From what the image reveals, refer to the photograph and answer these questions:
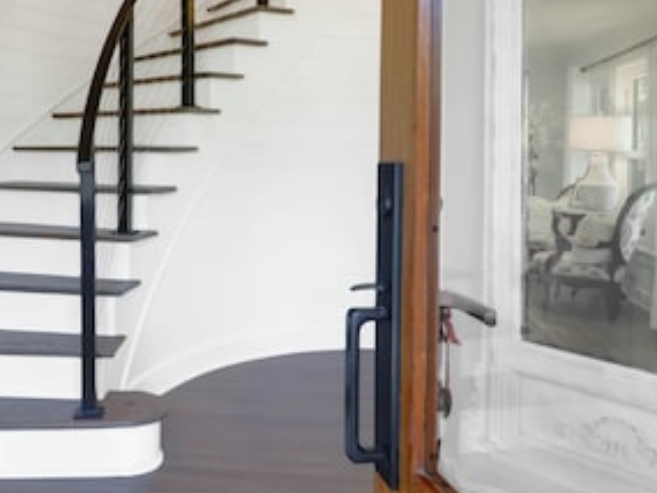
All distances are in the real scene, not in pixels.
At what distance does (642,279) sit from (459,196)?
35cm

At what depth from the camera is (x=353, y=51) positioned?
12.1ft

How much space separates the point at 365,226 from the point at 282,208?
492mm

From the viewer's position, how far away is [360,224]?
12.5ft

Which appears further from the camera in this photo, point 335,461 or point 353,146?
point 353,146

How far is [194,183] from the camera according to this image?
329cm

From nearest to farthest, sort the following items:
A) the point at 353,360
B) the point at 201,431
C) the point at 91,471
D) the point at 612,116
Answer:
1. the point at 353,360
2. the point at 612,116
3. the point at 91,471
4. the point at 201,431

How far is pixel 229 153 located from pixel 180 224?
502mm

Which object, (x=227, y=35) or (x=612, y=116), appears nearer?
(x=612, y=116)

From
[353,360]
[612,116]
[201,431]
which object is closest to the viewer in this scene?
[353,360]

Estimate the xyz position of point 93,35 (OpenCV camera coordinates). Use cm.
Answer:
(-155, -139, 395)

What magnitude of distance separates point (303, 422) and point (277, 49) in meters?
1.97

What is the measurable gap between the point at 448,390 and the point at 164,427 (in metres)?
2.09

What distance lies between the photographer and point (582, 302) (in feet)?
4.04

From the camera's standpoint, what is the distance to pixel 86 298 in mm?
2290

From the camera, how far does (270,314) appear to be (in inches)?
145

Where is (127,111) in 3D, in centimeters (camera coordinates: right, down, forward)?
(-93, -62, 286)

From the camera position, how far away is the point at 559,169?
1.18 metres

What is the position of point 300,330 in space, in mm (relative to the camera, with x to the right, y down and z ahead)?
(-187, 453, 3779)

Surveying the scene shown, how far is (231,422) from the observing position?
2.89 metres

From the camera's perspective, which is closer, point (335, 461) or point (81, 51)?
point (335, 461)

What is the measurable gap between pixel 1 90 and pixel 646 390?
333cm

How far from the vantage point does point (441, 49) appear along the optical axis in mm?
846
